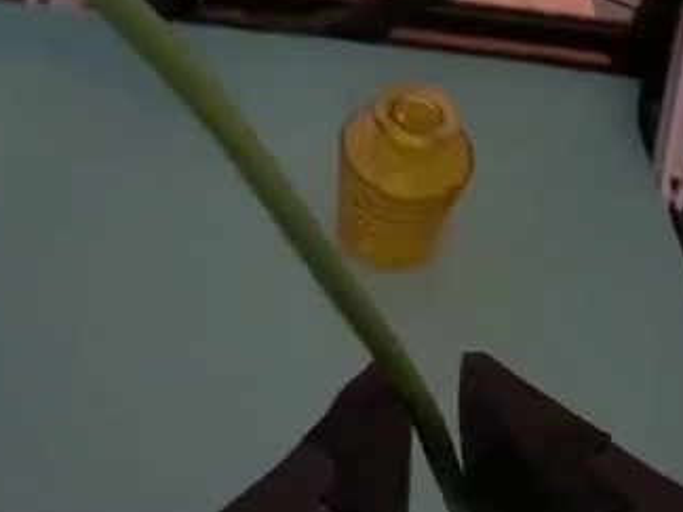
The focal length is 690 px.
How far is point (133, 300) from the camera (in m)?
0.362
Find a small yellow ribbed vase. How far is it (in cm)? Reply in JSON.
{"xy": [403, 180], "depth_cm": 34.9}
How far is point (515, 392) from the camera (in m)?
0.089
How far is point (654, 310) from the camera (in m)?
0.417
